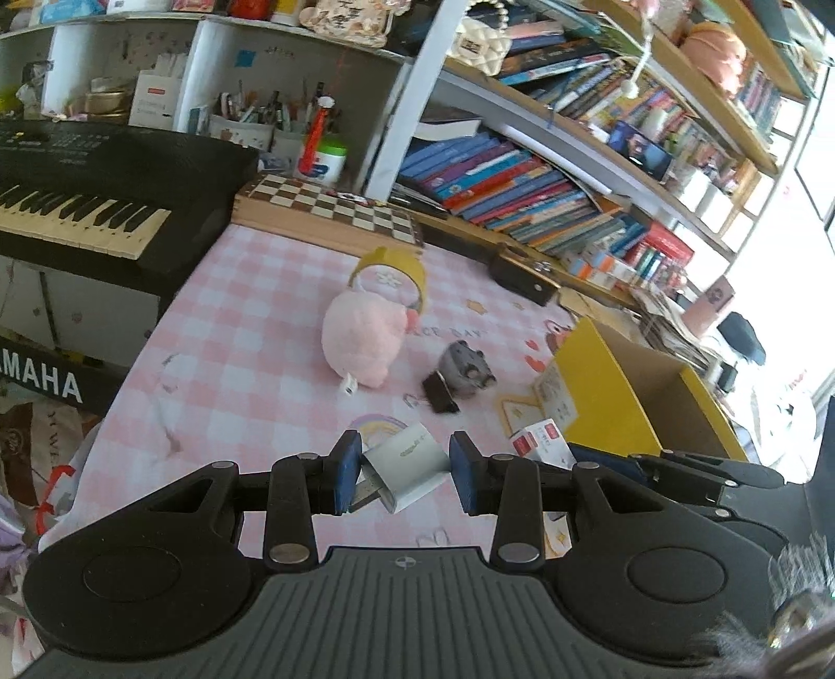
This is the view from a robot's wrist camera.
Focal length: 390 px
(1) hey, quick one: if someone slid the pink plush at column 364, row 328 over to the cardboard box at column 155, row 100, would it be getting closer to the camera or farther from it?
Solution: farther
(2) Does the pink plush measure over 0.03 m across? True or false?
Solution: true
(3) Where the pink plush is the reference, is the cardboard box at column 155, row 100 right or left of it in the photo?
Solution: left
